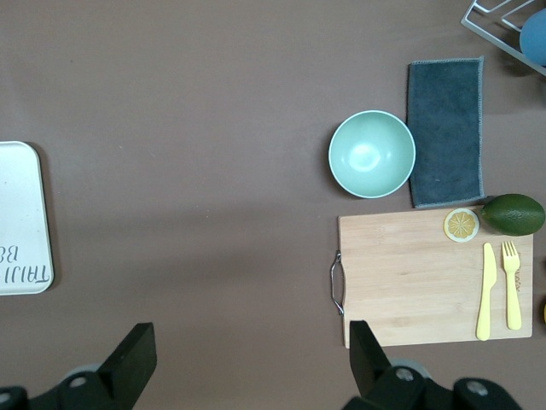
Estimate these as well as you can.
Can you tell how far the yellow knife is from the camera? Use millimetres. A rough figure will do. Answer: 562 mm
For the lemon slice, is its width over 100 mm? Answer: no
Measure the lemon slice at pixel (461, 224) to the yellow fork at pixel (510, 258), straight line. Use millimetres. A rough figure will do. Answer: 103 mm
